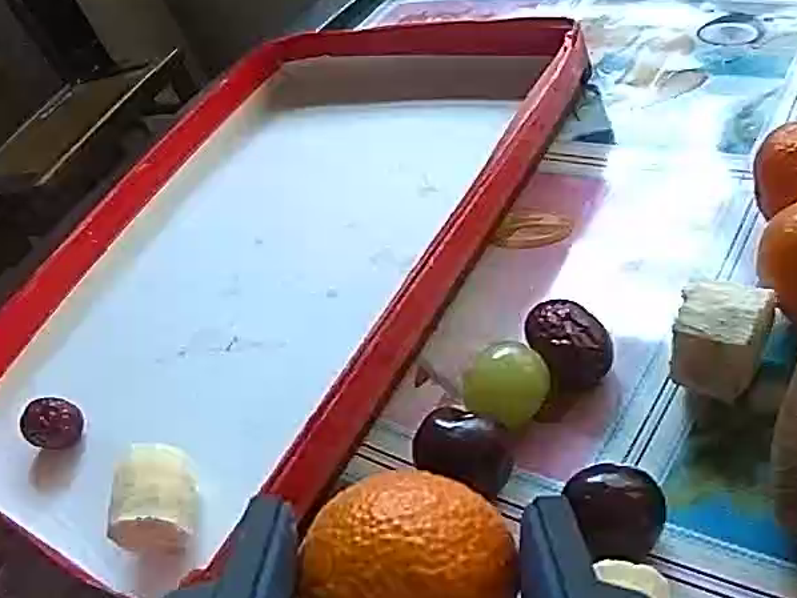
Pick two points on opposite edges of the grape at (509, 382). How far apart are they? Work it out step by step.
Real size ≈ 2.4 cm
Edge pixels: (469, 362), (545, 400)
Apparent size = √((545 − 469)² + (400 − 362)²) = 85 px
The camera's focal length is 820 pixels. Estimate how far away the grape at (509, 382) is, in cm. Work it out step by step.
Distance = focal length × real size ÷ apparent size = 820 × 2.4 ÷ 85 = 23.2 cm
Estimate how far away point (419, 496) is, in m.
0.11
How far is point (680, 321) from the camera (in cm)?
19.9
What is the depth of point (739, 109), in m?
0.29
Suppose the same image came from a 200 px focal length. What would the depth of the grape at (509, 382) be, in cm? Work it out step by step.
Distance = focal length × real size ÷ apparent size = 200 × 2.4 ÷ 85 = 5.6 cm
